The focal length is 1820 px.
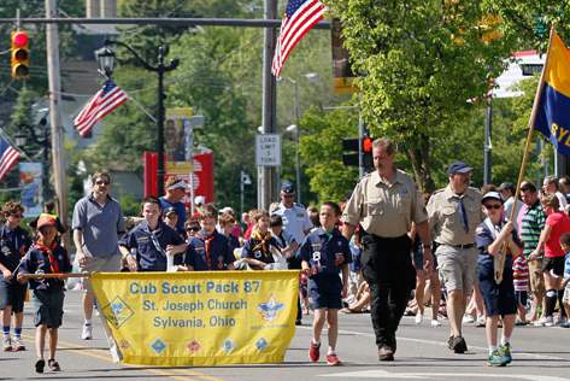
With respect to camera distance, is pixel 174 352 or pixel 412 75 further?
pixel 412 75

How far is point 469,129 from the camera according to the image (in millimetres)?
78527

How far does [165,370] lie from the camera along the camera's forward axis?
16.9m

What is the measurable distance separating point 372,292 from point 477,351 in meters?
2.09

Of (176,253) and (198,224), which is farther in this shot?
(198,224)

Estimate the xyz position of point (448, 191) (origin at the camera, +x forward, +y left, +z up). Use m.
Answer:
(18.32, -1.64, -0.01)

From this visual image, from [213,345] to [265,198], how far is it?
790 inches

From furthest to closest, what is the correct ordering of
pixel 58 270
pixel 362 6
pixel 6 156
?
1. pixel 6 156
2. pixel 362 6
3. pixel 58 270

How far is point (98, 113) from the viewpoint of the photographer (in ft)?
154

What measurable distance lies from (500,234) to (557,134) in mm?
1153

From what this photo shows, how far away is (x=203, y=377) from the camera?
16088mm

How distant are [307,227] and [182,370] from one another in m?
11.4

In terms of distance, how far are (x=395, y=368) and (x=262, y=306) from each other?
1.45m

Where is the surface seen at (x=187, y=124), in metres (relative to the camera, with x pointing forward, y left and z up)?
(64.54, 3.45, 2.32)

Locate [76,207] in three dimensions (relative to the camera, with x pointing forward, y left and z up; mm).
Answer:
(20696, 2370, -198)

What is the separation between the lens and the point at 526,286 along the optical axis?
24.5m

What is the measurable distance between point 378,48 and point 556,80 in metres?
21.7

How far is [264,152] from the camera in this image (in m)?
36.6

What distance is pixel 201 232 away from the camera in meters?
24.2

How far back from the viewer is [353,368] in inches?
664

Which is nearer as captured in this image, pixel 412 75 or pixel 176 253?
pixel 176 253

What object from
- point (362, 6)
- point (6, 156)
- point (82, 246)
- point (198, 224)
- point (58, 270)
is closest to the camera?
point (58, 270)

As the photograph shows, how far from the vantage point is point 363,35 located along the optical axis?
126ft
